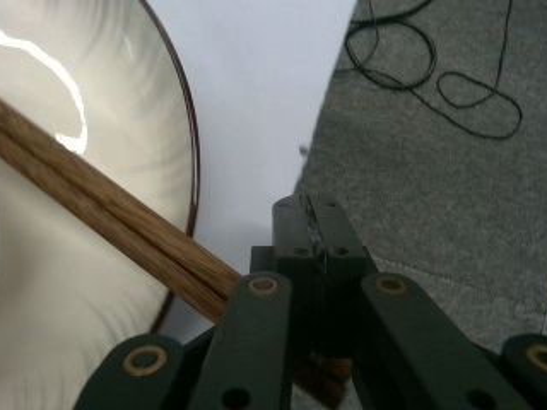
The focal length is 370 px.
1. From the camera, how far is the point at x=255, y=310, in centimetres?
about 6.4 cm
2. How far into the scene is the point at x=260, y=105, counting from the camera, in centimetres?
about 14.7 cm
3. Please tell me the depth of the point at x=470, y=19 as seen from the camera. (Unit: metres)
about 0.893 m
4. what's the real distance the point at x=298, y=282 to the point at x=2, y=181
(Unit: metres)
about 0.108 m
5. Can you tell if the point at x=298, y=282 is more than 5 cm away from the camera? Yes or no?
yes
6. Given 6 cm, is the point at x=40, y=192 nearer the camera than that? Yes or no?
no
